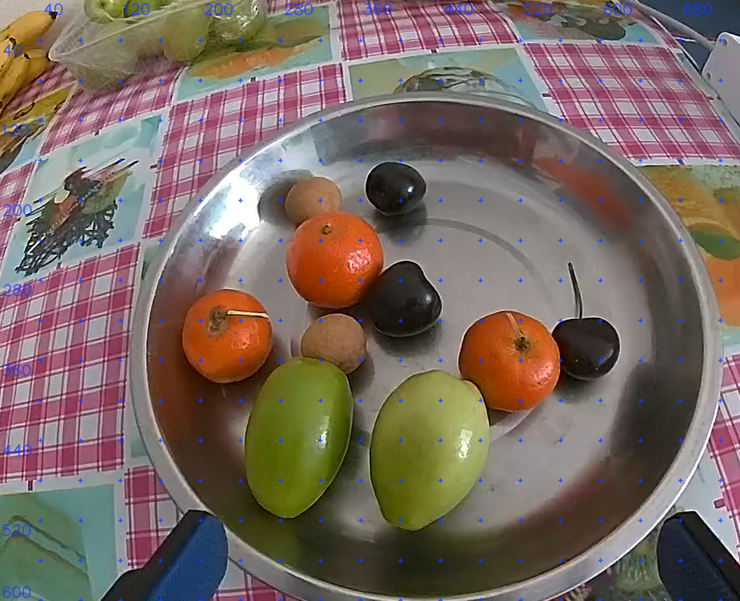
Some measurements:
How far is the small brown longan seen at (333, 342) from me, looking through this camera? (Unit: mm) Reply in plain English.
It's about 193 millimeters away.
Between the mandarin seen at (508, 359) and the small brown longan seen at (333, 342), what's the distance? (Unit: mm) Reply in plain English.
My estimate is 66 millimeters.
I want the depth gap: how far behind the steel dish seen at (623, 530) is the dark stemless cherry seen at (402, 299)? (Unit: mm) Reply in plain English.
67 millimeters, approximately.
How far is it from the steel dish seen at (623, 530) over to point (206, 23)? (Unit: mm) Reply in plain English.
The distance is about 408 millimeters.
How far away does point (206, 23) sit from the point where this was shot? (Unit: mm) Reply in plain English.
About 337 millimeters.
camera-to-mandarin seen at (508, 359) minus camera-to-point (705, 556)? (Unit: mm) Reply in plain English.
by 103 millimeters
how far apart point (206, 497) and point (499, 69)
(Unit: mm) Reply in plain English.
Roughly 300 millimeters in a straight line.
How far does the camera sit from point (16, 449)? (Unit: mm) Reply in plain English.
I'd say 212 millimeters.
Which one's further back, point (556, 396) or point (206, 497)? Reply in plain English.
I think point (556, 396).
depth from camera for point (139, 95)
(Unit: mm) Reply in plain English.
Looks like 348 millimeters.
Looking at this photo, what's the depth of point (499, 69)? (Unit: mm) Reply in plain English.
307 millimeters from the camera.
